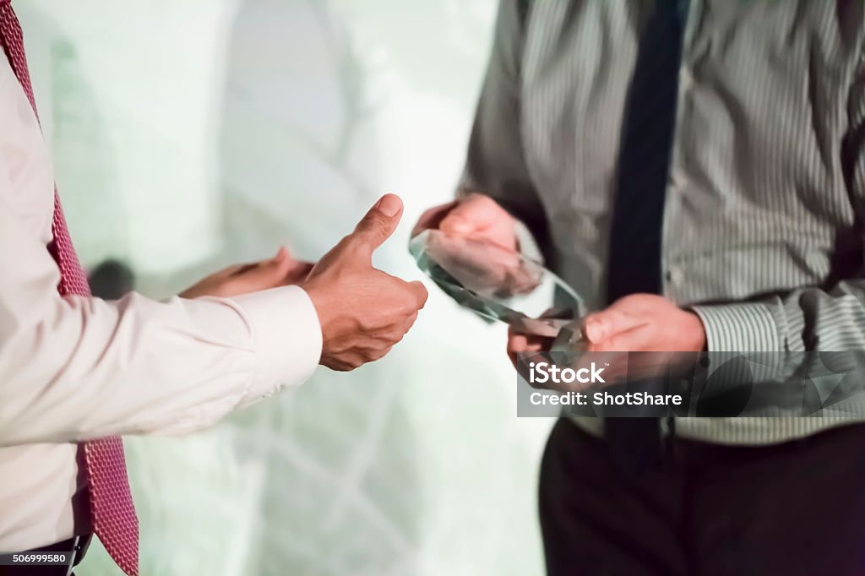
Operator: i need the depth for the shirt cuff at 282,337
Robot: 83.3 cm
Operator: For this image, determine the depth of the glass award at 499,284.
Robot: 95.0 cm
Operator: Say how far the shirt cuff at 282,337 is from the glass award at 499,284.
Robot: 21.8 cm
